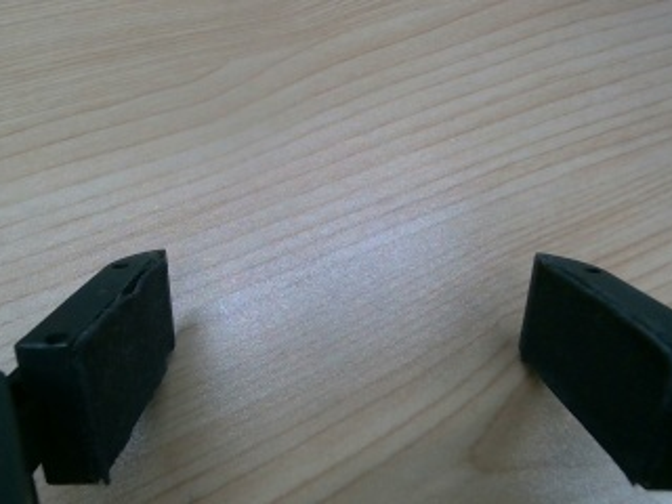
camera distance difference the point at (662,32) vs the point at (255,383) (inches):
2.6
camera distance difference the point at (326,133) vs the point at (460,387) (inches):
1.3
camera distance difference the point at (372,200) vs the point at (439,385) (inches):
0.8
